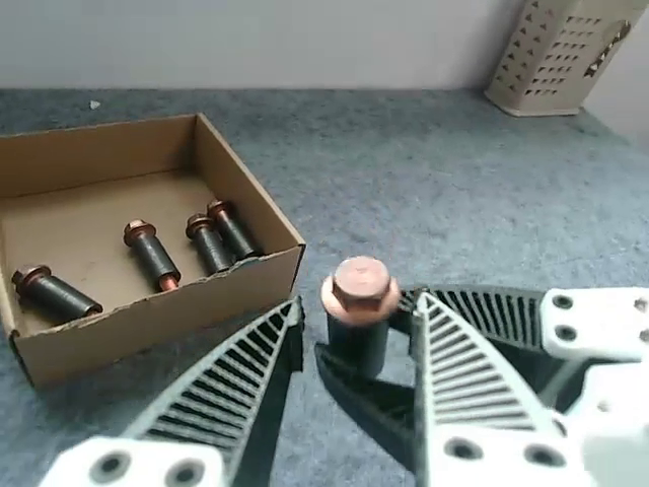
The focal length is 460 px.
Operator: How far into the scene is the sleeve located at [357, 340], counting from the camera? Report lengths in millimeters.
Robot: About 130 mm from the camera.
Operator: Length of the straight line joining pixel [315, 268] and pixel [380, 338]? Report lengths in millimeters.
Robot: Around 198 mm.
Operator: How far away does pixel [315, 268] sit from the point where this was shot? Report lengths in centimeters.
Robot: 33.0 cm.
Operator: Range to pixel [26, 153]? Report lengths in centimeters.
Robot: 28.7 cm.
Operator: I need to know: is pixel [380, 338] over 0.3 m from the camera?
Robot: No.
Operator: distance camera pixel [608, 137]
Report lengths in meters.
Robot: Looks like 0.637 m.
